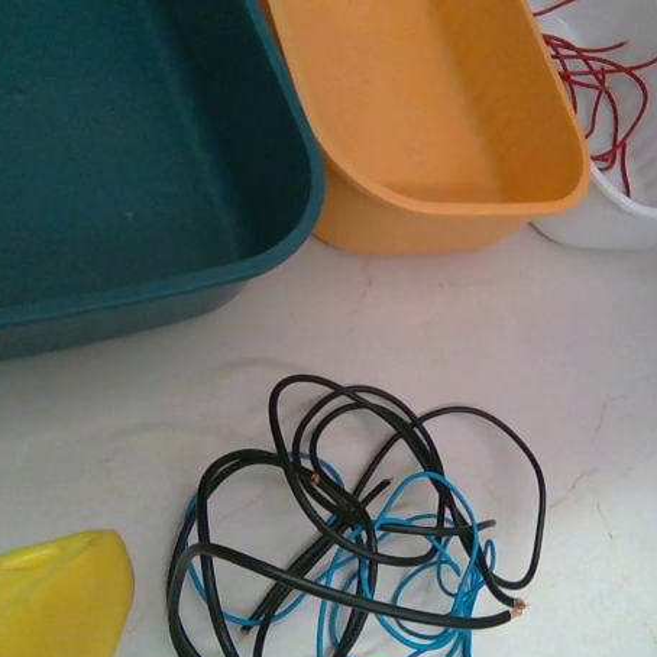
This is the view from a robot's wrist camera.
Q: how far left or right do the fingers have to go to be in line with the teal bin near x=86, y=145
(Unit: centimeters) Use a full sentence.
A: The left/right gap between the gripper fingers and the teal bin near x=86, y=145 measures 13.6 cm to the left.
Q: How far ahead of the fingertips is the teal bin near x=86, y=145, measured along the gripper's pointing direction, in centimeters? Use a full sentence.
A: In the pointing direction, the distance still to close between the jaws and the teal bin near x=86, y=145 is 17.9 cm.
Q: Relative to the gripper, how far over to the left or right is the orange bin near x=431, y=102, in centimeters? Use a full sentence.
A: With respect to the gripper tips, the lateral displacement of the orange bin near x=431, y=102 is 1.3 cm to the right.
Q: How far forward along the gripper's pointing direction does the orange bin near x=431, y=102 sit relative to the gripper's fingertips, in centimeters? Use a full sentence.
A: Projected onto the approach axis, the distance from the fingertips to the orange bin near x=431, y=102 comes to 31.5 cm.
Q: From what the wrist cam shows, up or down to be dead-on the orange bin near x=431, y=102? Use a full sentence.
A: Going by the hand-eye camera, the hand must shift toward the orange bin near x=431, y=102 up.
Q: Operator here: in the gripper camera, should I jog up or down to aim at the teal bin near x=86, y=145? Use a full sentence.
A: In the wrist camera frame, the gripper points at the teal bin near x=86, y=145 by going up.
